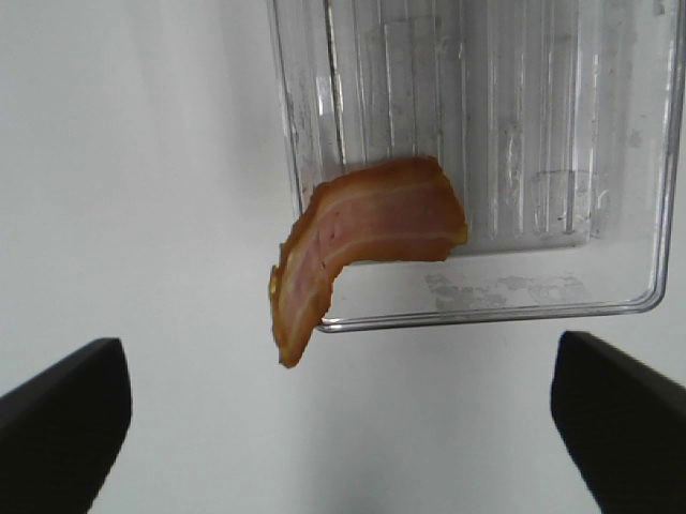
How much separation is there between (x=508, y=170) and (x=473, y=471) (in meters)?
0.165

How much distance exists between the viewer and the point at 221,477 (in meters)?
0.296

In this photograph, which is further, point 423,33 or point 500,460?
point 500,460

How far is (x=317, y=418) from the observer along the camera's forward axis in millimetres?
282

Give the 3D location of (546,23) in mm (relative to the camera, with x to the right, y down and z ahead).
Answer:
(85, -87, 220)

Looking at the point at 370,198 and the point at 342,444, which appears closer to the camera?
the point at 370,198

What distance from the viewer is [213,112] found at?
235mm

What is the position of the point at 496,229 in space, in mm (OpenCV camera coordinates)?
(71, -2, 241)

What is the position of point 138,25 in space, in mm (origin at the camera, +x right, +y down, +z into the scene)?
(-85, -88, 226)

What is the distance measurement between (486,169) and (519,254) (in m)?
0.044

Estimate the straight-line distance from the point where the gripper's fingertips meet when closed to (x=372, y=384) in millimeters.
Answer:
161

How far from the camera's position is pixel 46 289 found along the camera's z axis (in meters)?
0.264

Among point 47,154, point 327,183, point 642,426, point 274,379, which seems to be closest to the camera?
point 642,426

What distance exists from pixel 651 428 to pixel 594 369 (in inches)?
0.67

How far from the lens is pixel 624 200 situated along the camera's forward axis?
0.239 meters

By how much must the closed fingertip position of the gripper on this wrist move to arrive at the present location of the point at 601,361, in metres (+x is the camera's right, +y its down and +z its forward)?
(0.050, -0.007, -0.018)

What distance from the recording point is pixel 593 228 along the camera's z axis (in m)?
0.242

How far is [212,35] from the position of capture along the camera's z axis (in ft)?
0.740

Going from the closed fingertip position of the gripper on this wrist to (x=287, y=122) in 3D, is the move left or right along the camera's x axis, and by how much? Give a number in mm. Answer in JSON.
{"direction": "left", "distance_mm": 23}

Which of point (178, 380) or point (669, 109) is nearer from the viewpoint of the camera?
point (669, 109)

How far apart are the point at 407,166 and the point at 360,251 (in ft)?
0.140

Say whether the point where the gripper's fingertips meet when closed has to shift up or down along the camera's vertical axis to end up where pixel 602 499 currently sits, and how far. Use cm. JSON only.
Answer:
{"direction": "down", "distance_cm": 2.0}

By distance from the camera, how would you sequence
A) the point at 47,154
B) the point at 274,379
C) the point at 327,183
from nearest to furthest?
the point at 327,183, the point at 47,154, the point at 274,379

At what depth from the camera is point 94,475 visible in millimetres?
105

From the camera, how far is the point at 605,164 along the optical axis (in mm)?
233

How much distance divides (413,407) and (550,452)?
77 mm

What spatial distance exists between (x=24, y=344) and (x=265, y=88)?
182mm
